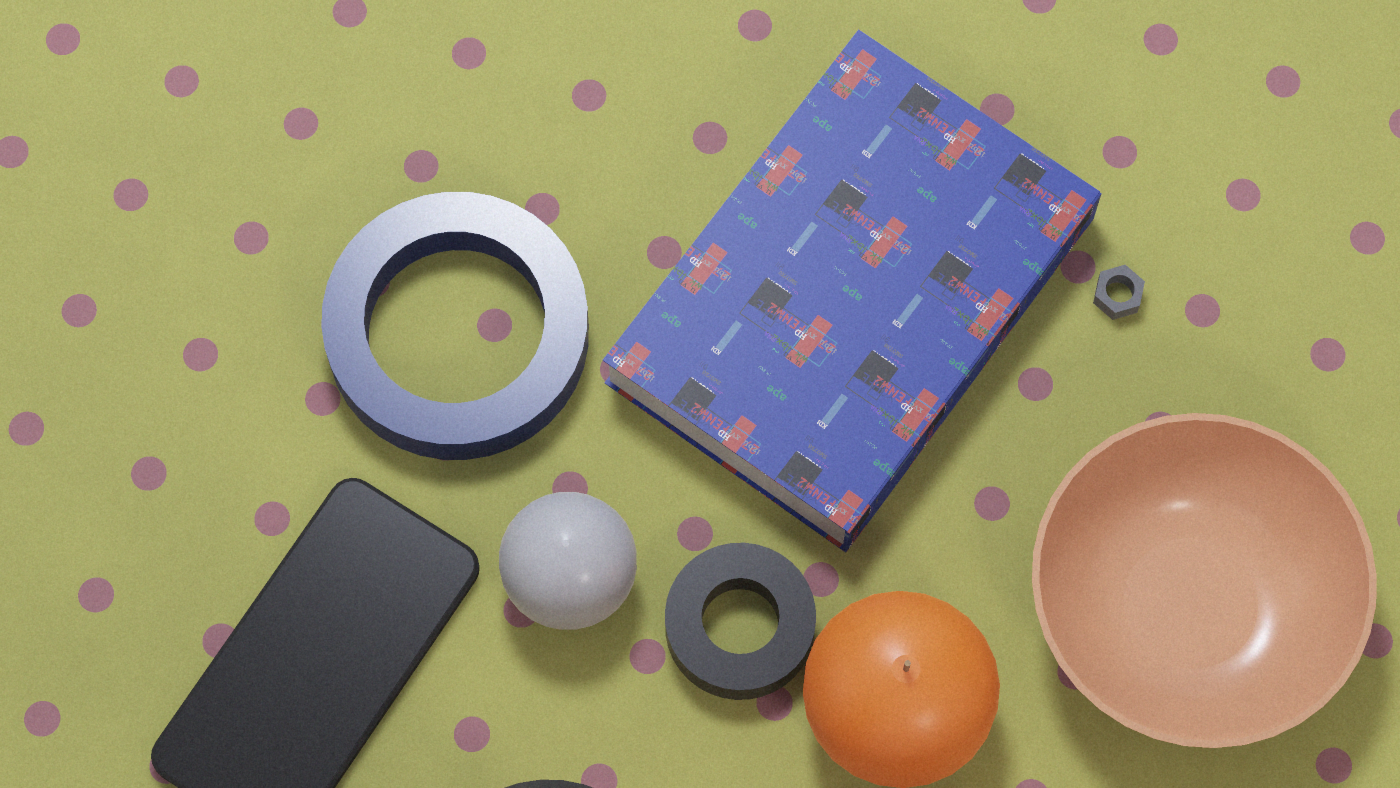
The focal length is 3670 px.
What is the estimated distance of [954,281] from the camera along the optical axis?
1535mm

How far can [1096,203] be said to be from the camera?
1.553 meters

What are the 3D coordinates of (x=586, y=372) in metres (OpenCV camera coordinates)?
(-0.048, -0.009, 1.558)

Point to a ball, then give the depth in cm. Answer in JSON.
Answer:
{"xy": [567, 560], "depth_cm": 147.6}

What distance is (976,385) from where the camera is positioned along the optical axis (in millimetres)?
1556

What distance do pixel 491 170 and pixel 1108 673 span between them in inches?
13.47

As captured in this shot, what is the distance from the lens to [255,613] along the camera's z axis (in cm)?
151.8

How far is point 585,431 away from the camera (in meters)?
1.550

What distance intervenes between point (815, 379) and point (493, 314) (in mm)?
145

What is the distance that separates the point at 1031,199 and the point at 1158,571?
0.541ft

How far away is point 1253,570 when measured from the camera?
1.528 m

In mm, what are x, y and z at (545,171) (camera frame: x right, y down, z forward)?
(-67, -96, 1584)

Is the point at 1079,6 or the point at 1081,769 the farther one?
the point at 1079,6

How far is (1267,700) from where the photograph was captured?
4.916 feet

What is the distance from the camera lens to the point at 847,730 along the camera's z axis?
57.15 inches

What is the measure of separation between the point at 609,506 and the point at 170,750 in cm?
20.5

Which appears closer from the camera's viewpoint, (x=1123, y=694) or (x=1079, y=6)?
(x=1123, y=694)

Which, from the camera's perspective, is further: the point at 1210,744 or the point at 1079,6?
the point at 1079,6
